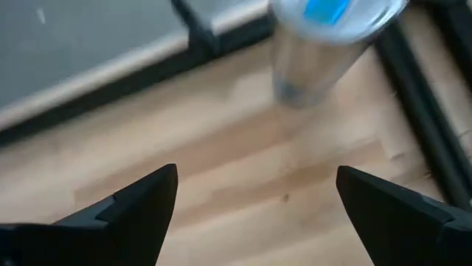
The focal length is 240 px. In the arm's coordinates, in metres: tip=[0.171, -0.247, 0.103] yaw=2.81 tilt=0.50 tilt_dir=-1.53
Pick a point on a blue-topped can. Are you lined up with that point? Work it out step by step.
Blue-topped can: at (332, 44)
Spot straight below the gripper: (276, 165)
Offset right in the image: about 0.030 m
Offset up in the image: about 0.052 m
Image right, in the arm's axes = (cos(yaw), sin(yaw)) = (cos(2.81), sin(2.81)) = (-0.946, 0.326)
Image up, in the arm's axes = (-sin(yaw), cos(yaw)) = (-0.326, -0.946)
Move = offset right * image right + offset up * image up = 0.030 * (-0.946, 0.326) + 0.052 * (-0.326, -0.946) = (-0.045, -0.039) m
Target = tip + move = (0.171, -0.247) + (-0.045, -0.039) = (0.126, -0.286) m
Length of the move = sqrt((-0.045)^2 + (-0.039)^2) = 0.060 m
Lined up (within 0.02 m)? 0.060 >= 0.02, so no
